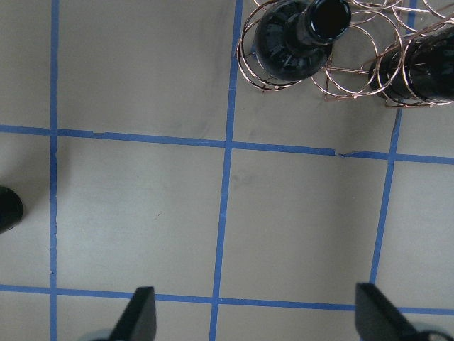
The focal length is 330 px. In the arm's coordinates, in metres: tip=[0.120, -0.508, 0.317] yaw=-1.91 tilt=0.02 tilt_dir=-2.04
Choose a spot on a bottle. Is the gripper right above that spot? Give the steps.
Bottle: pixel (296, 32)
Spot straight below the gripper: (232, 190)
Offset right in the picture ≈ 0.042 m
Offset up in the picture ≈ 0.149 m
Picture right, in the arm's axes = (cos(yaw), sin(yaw)) = (cos(-1.91), sin(-1.91)) = (-0.333, -0.943)
Picture up, in the arm's axes = (-sin(yaw), cos(yaw)) = (0.943, -0.333)
Move = offset right × picture right + offset up × picture up = 0.042 × (-0.333, -0.943) + 0.149 × (0.943, -0.333) = (0.127, -0.089) m
Target = tip + move = (0.120, -0.508) + (0.127, -0.089) = (0.247, -0.597) m
Distance to move = √(0.127² + (-0.089)²) = 0.155 m
Lined up (within 0.02 m)? 0.155 ≥ 0.02, so no
